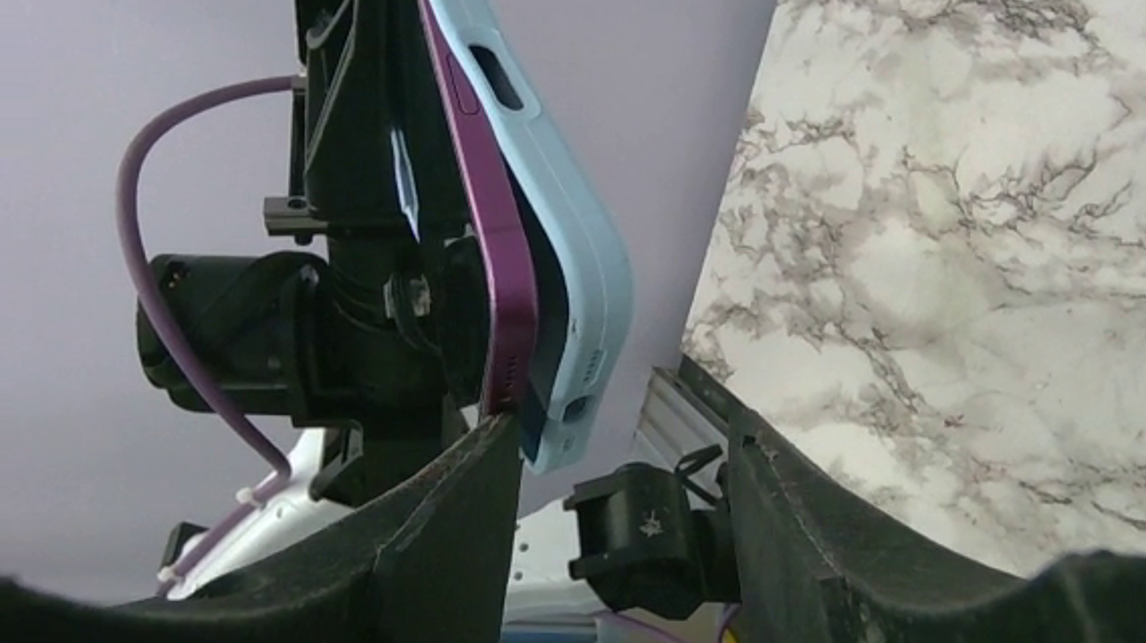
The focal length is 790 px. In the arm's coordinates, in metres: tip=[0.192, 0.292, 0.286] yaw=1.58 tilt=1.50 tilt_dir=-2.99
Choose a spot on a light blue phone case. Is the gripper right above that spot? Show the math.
Light blue phone case: pixel (586, 238)
Spot straight below the gripper: (621, 427)
Offset right in the picture ≈ 0.031 m (measured parallel to the ground, though from here the point appears left of the landing spot)
Offset up in the picture ≈ 0.017 m
Picture right, in the arm's axes = (cos(yaw), sin(yaw)) = (cos(1.58), sin(1.58)) = (-0.009, 1.000)
Picture up, in the arm's axes = (-sin(yaw), cos(yaw)) = (-1.000, -0.009)
Move = offset right × picture right + offset up × picture up = 0.031 × (-0.009, 1.000) + 0.017 × (-1.000, -0.009) = (-0.017, 0.031) m
Goal = tip + move = (0.192, 0.292) + (-0.017, 0.031) = (0.175, 0.323) m
Length of the move = √((-0.017)² + 0.031²) = 0.035 m
Lined up (within 0.02 m)? 0.035 ≥ 0.02, so no
